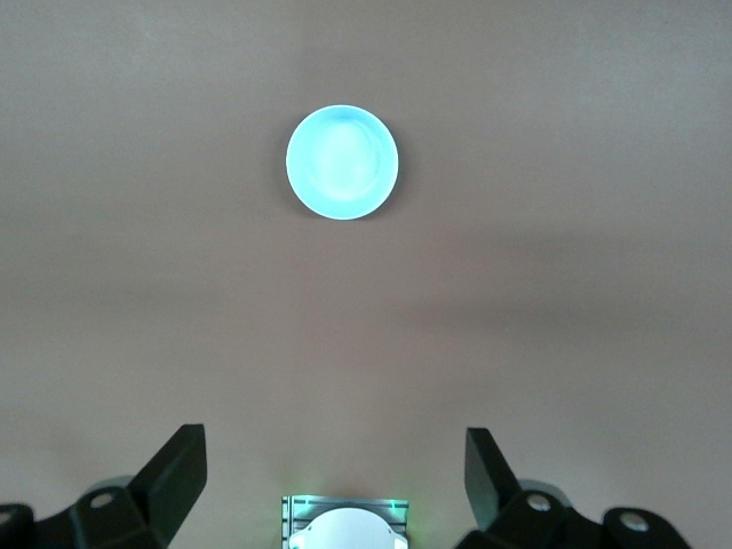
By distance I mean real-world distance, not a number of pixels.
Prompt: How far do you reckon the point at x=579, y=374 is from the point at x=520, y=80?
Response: 39 centimetres

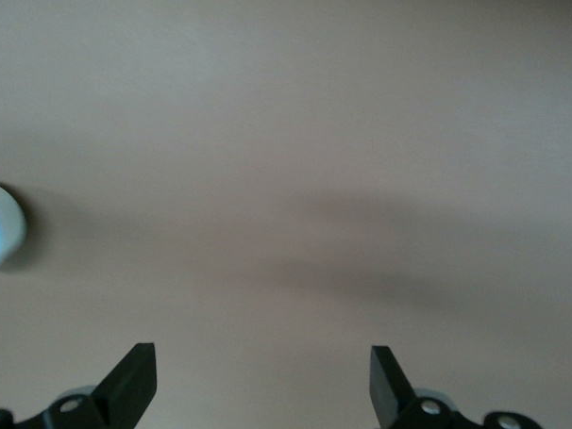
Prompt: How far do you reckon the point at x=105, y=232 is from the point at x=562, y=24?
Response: 58 centimetres

